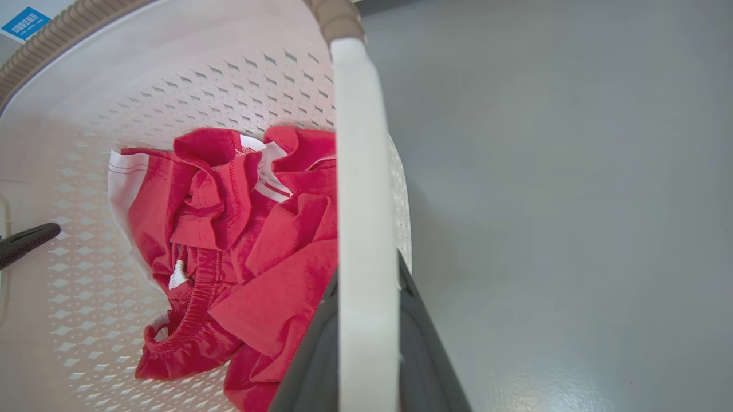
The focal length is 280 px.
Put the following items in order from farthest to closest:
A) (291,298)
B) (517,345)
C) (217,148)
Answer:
(217,148)
(517,345)
(291,298)

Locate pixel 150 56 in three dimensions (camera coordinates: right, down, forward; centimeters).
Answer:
(-10.9, -8.8, 13.7)

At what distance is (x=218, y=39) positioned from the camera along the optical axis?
0.413 feet

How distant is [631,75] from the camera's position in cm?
13.9

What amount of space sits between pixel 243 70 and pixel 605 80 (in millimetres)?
191

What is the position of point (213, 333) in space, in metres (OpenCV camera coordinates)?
(-0.109, 0.074, 0.199)

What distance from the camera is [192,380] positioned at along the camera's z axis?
0.20 meters

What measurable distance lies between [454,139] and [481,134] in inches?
0.63

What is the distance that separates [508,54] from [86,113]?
0.27m

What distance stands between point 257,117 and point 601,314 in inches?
8.91

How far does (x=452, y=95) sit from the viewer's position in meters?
0.18

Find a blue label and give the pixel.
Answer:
(23, 23)

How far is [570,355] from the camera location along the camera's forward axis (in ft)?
0.49

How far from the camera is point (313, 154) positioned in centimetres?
17.2

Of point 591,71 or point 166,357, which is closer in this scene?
point 591,71

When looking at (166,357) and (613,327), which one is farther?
(166,357)

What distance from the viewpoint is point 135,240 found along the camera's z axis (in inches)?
8.92

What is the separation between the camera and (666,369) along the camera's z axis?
13.2 centimetres
